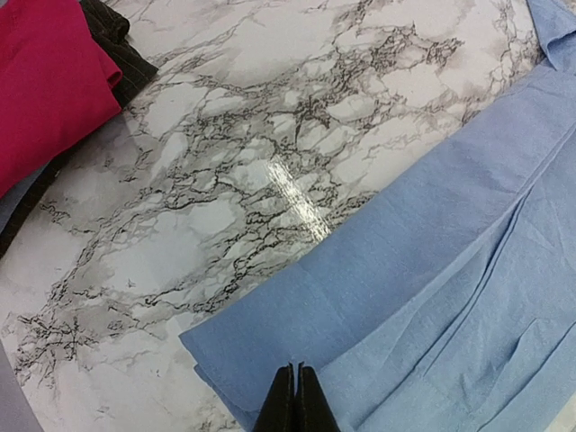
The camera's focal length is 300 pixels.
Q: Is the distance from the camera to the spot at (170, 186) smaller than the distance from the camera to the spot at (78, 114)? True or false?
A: false
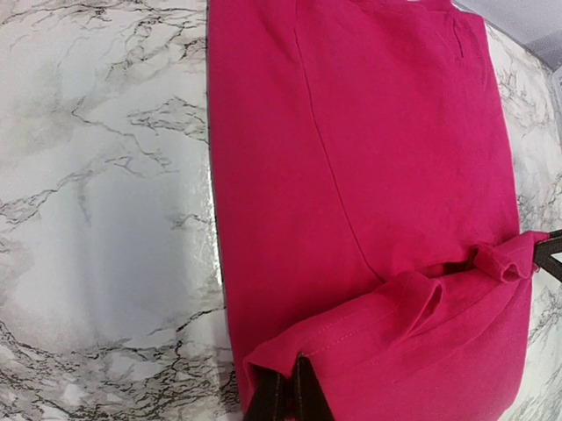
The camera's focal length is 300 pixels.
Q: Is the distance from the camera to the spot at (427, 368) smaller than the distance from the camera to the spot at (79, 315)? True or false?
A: false
